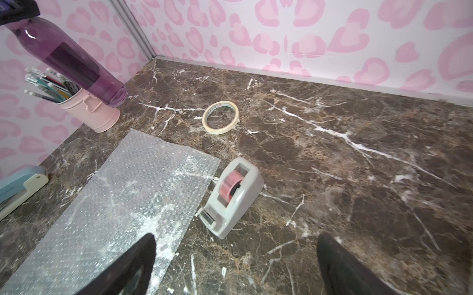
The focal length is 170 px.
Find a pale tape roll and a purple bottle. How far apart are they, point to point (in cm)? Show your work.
Pale tape roll: pixel (222, 103), depth ≈ 42.2 cm
Purple bottle: pixel (43, 39), depth ≈ 22.6 cm
Offset across the image ≈ 23.4 cm
Depth offset = 42.2 - 22.6 = 19.6 cm
Straight-line distance = sqrt(offset across the image^2 + depth offset^2) = sqrt(23.4^2 + 19.6^2) = 30.5 cm
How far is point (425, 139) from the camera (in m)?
0.27
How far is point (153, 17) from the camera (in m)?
0.57
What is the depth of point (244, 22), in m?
0.41
